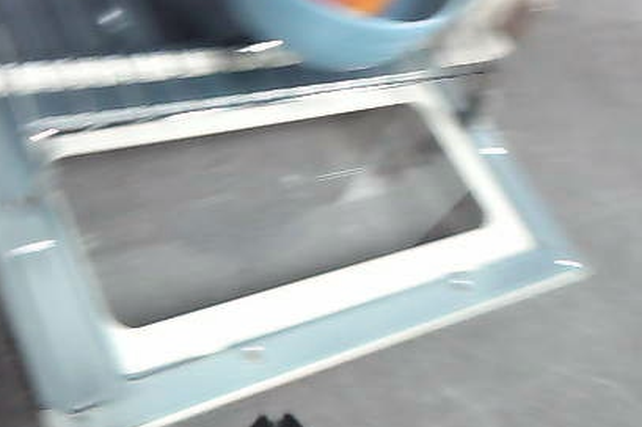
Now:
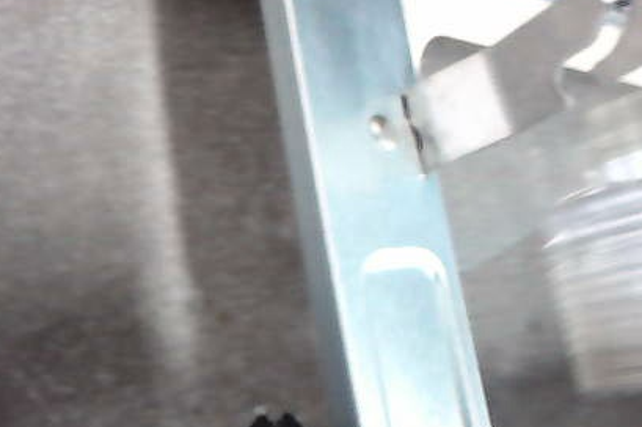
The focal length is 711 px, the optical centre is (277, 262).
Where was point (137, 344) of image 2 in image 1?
out of view
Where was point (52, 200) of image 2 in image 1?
out of view
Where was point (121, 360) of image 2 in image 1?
out of view
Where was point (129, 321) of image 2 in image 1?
out of view
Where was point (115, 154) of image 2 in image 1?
out of view
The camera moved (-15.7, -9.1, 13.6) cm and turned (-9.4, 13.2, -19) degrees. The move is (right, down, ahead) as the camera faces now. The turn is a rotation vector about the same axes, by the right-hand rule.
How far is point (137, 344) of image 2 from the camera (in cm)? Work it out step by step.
In image 1: out of view, so can't triangulate
Depth ≈ 13.8 cm
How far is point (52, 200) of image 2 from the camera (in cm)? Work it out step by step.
In image 1: out of view, so can't triangulate
Depth ≈ 13.2 cm
